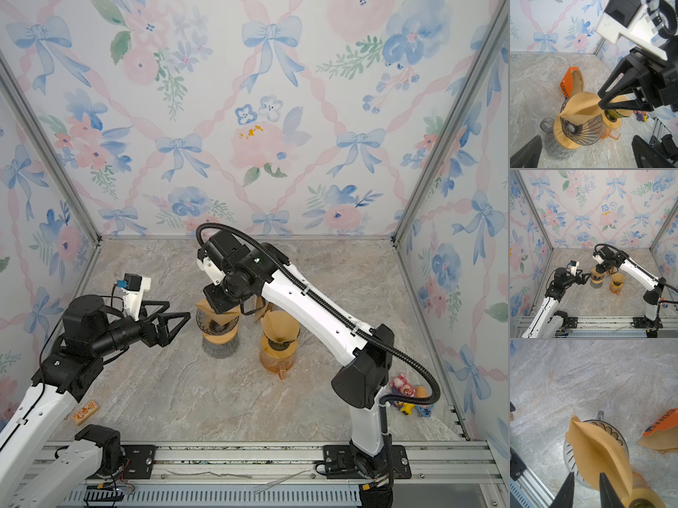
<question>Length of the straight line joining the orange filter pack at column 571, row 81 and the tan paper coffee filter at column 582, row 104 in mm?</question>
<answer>Close to 221mm.</answer>
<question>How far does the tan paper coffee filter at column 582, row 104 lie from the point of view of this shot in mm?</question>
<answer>I'd estimate 187mm.</answer>
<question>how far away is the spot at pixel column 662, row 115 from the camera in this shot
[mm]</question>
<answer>717mm from the camera.</answer>
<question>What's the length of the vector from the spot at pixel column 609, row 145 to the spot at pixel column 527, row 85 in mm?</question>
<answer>About 417mm apart.</answer>
